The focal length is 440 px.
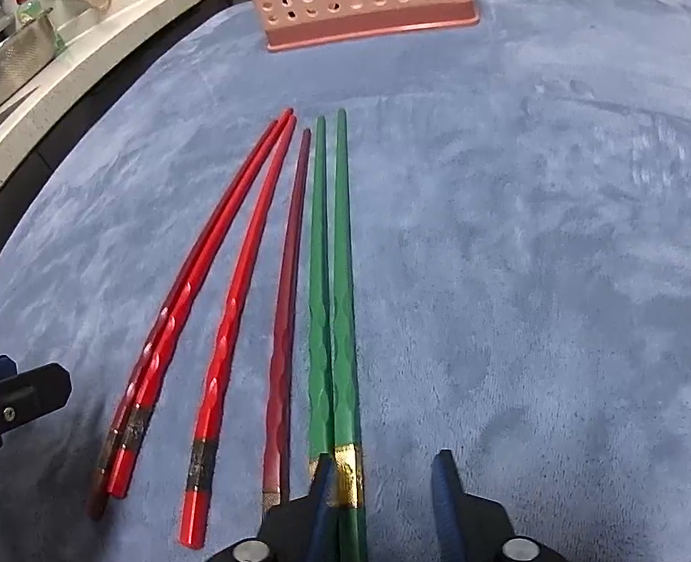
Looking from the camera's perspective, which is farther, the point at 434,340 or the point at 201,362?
the point at 201,362

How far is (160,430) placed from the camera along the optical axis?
0.527ft

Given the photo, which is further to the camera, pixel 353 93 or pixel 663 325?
pixel 353 93

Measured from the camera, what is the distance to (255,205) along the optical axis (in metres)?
0.219

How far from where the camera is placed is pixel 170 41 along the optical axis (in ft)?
1.961

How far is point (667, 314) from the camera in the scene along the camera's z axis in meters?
0.129

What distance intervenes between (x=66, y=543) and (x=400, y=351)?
0.169m

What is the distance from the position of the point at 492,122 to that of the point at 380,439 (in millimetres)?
174

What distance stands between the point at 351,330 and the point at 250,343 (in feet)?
0.139

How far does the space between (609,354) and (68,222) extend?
1.162 ft

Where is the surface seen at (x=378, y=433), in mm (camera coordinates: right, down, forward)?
(10, 49, 136)

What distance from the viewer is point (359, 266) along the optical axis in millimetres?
181

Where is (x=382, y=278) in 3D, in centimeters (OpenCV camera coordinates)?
(1.4, -0.1, 17.3)

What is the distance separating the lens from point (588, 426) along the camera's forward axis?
117 mm

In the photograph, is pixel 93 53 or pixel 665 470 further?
pixel 93 53

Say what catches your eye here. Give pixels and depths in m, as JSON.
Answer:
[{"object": "green chopsticks", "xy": [333, 308], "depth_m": 0.171}, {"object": "blue desk", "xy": [634, 308], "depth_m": 0.135}]

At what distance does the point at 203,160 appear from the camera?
0.271 m

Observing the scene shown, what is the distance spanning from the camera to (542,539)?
101 mm
